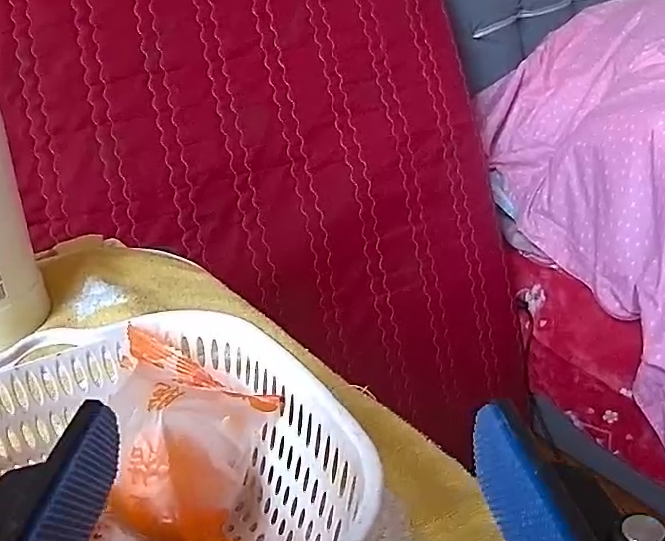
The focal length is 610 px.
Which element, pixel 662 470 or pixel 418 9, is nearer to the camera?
pixel 662 470

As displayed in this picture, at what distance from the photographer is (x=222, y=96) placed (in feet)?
3.129

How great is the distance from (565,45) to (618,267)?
640 millimetres

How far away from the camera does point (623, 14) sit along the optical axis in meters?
1.268

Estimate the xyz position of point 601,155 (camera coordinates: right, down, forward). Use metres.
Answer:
(0.489, -0.202, 1.019)

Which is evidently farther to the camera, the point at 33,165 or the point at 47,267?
the point at 33,165

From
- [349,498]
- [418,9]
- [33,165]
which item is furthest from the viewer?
[418,9]

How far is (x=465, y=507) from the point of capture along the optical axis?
0.236 m

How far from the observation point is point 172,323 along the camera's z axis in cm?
25.1

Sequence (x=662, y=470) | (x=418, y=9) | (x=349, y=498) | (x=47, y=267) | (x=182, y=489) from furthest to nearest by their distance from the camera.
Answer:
(x=418, y=9) > (x=662, y=470) > (x=47, y=267) > (x=182, y=489) > (x=349, y=498)

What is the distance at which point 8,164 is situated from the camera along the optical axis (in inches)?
15.45

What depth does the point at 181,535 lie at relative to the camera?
0.195 m

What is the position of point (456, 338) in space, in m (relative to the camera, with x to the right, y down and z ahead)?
(0.237, 0.129, 1.149)

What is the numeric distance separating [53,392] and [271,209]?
0.769m

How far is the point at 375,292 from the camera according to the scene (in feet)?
3.513

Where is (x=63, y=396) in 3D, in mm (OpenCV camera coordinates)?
(-113, 54, 238)

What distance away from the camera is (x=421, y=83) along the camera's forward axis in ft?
3.623

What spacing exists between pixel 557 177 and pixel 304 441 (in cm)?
106.5

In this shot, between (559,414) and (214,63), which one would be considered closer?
(214,63)

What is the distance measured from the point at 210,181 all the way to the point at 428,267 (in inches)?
16.75

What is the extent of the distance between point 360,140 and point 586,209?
0.441m

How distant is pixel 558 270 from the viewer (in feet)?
3.816

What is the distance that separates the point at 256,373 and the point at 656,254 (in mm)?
874
